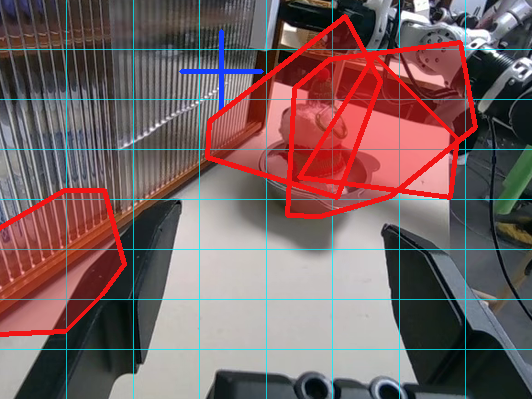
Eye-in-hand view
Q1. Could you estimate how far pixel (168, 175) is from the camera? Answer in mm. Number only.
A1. 351

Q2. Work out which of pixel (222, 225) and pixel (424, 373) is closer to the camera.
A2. pixel (424, 373)

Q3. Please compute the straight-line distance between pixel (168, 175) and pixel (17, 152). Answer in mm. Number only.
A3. 161

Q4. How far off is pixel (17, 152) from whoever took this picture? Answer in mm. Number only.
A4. 196

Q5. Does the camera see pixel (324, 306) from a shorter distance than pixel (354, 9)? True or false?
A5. True.

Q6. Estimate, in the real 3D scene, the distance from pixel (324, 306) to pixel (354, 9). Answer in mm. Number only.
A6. 318

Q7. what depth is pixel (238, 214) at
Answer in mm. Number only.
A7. 362

